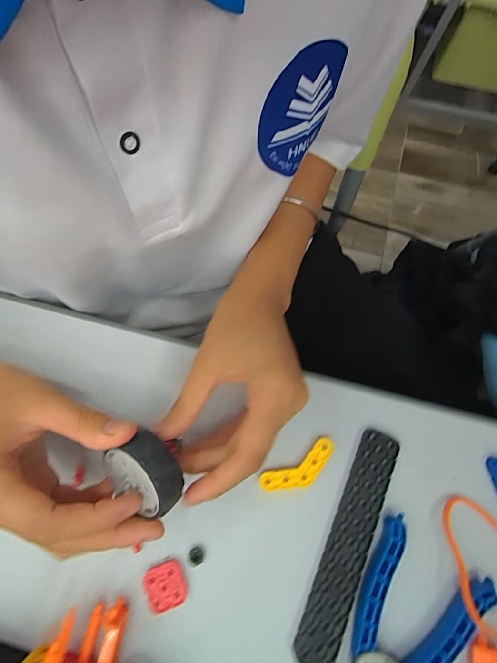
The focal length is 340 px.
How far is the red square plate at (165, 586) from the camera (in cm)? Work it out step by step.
Edges: (157, 563), (173, 608)
Real span ≈ 3.1 cm
Apparent span = √((173 − 157)² + (608 − 563)²) = 48 px
Distance = focal length × real span / apparent span = 340 × 3.1 / 48 = 22.0 cm
